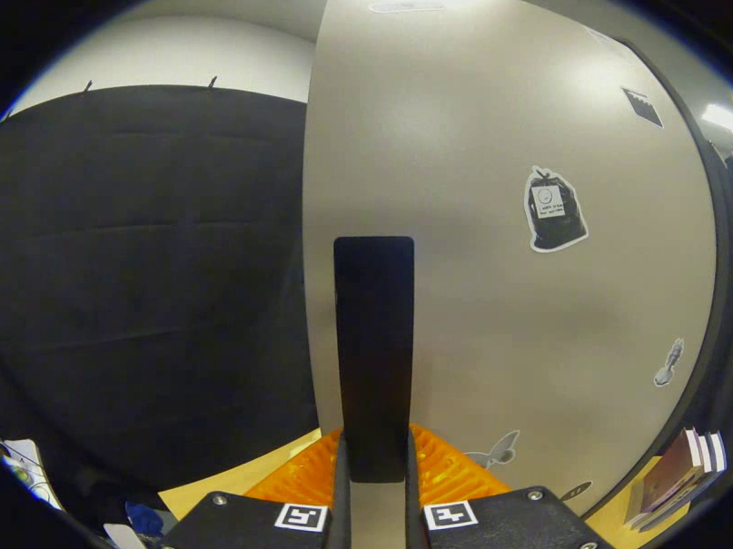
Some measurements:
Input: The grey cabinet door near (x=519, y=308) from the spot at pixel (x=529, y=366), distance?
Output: About 4.1 centimetres.
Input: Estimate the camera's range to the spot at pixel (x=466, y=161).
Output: I'd say 15.3 centimetres.
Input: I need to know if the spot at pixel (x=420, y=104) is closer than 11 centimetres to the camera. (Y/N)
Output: N.
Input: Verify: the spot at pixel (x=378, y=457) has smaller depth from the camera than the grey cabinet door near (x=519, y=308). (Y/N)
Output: Y.
